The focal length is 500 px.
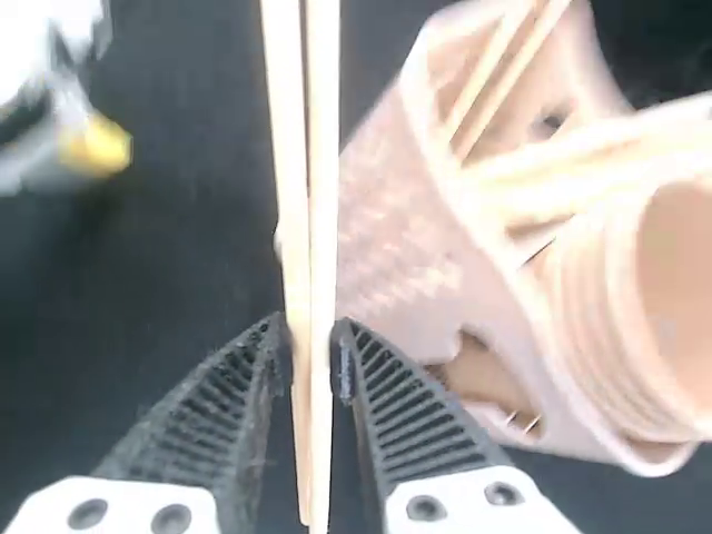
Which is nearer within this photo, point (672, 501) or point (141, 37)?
point (141, 37)

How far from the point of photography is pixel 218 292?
0.253 meters

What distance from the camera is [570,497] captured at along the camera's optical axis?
11.89 inches

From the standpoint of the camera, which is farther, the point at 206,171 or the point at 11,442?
the point at 206,171

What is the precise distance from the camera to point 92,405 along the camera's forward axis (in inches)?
8.87

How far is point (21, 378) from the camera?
0.218 metres

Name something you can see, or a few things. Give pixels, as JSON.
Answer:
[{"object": "basket", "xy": [445, 256]}]

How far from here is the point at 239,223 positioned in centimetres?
26.3

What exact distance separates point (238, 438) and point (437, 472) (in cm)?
3.5

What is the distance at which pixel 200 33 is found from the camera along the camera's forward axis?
0.895 ft

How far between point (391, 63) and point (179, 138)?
13.8cm

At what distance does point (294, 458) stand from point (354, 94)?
207 millimetres

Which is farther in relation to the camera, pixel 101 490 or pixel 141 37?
pixel 141 37

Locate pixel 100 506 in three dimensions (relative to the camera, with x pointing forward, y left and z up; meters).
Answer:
(0.075, 0.040, -0.036)

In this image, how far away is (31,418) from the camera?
21.6cm

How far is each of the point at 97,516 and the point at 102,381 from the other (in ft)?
0.575

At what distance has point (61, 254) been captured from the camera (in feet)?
0.761

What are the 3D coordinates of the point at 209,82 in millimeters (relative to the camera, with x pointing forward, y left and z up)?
(270, 84, 99)
